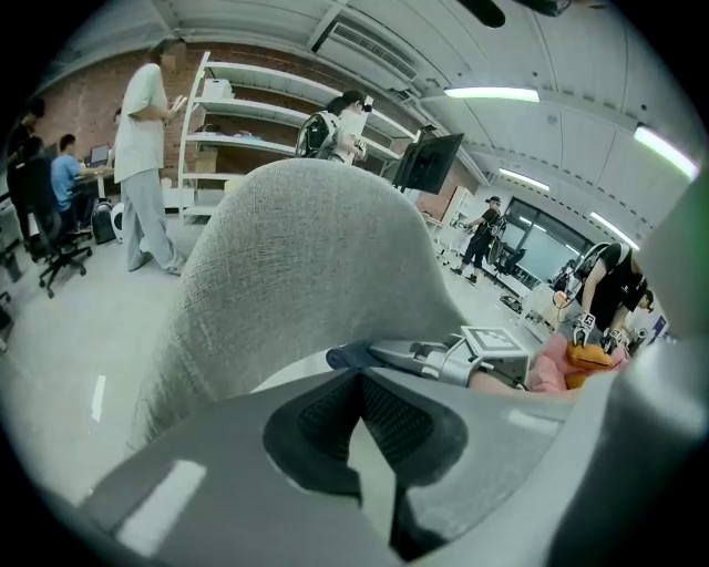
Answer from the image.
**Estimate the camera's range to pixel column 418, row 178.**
It's roughly 1624 millimeters from the lens.

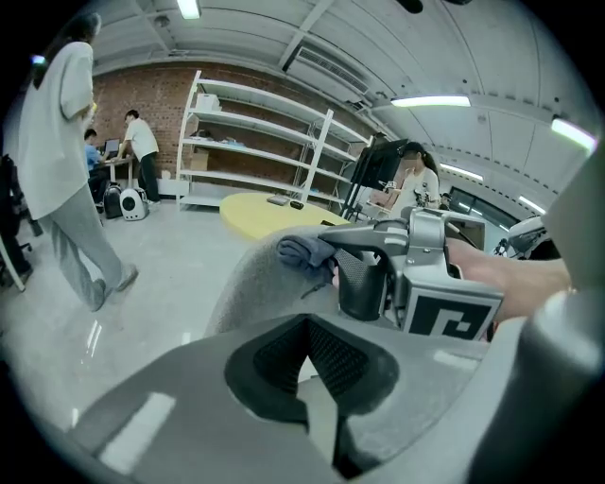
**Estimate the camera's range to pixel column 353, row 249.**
It's roughly 163 millimeters from the lens.

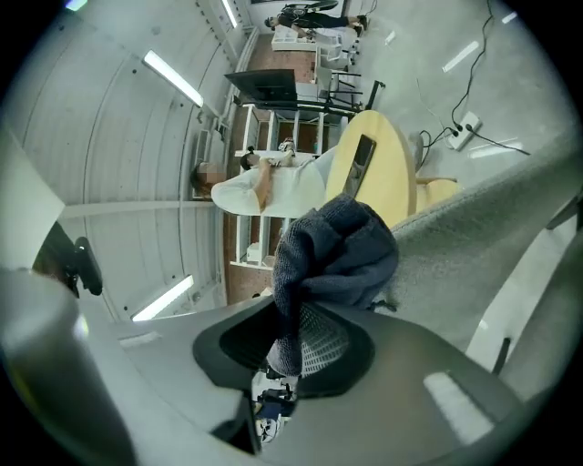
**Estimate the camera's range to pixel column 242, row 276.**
It's roughly 3100 millimeters from the lens.

